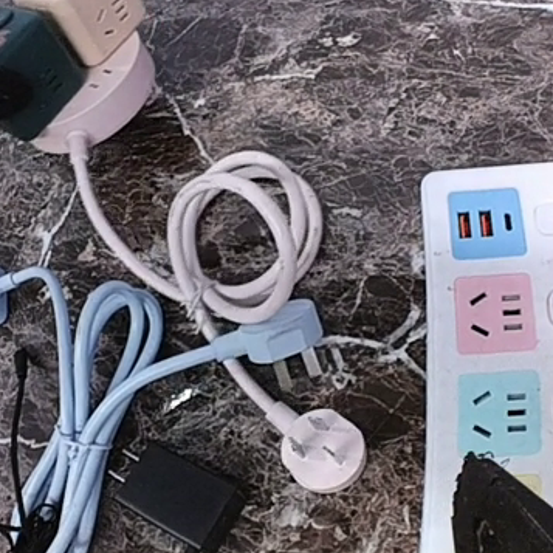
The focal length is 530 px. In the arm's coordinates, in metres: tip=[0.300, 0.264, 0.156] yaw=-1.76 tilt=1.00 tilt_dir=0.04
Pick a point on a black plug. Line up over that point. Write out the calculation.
Black plug: at (177, 496)
Going straight down, the gripper lands at: (345, 496)
Offset right in the image ≈ -0.070 m
Offset up in the image ≈ 0.002 m
Image right, in the arm's axes = (cos(yaw), sin(yaw)) = (cos(-1.76), sin(-1.76)) = (-0.188, -0.982)
Image up, in the arm's axes = (-sin(yaw), cos(yaw)) = (0.982, -0.188)
Move = offset right × image right + offset up × image up = -0.070 × (-0.188, -0.982) + 0.002 × (0.982, -0.188) = (0.015, 0.068) m
Target = tip + move = (0.300, 0.264) + (0.015, 0.068) = (0.315, 0.332) m
Distance to move = √(0.015² + 0.068²) = 0.070 m
Already lined up (within 0.02 m)? 0.070 ≥ 0.02, so no
